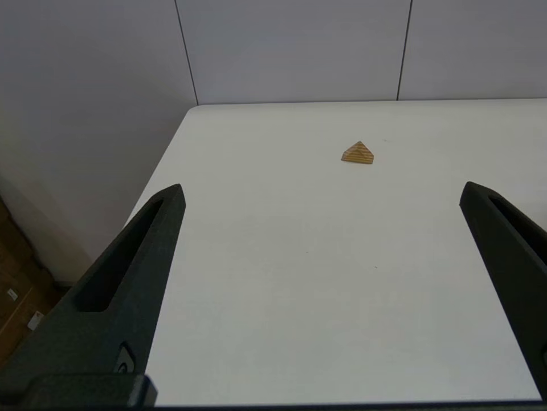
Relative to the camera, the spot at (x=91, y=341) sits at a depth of 0.066 metres.
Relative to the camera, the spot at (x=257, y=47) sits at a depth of 0.676 metres.
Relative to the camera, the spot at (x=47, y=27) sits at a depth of 0.695 metres.
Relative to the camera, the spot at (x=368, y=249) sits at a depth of 0.424 metres.
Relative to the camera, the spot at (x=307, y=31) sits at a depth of 0.651 metres.
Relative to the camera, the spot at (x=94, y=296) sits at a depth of 0.080 metres.
